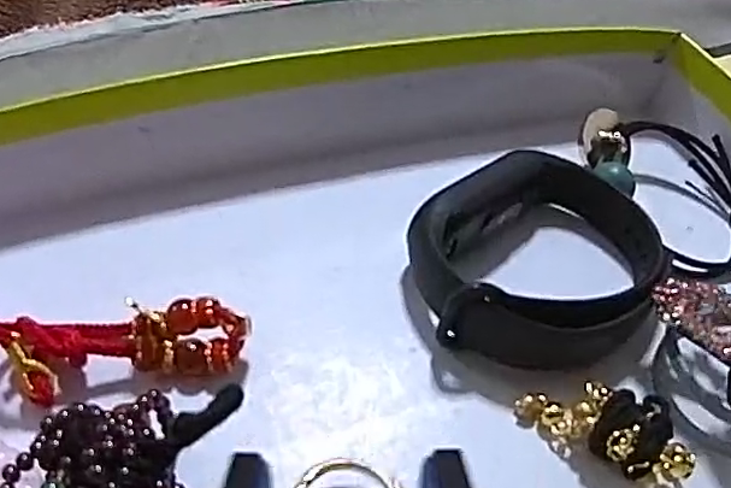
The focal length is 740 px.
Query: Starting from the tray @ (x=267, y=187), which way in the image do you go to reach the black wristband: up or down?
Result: Down
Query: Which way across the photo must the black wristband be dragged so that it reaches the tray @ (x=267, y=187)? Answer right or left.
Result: Left
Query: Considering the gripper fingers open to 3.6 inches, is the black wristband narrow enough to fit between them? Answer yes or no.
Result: Yes
